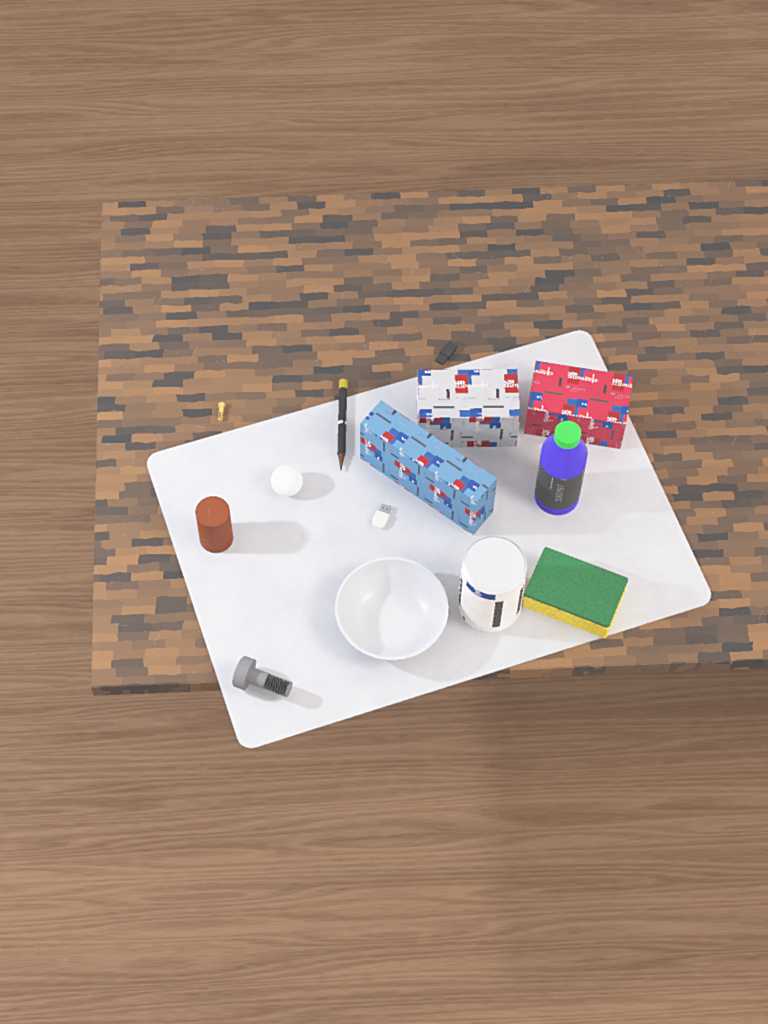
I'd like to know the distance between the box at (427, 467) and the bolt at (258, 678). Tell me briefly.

About 1.0 feet, straight-line.

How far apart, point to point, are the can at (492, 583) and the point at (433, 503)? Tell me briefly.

Close to 0.6 feet.

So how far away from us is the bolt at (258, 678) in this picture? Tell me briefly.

It's about 7.4 feet away.

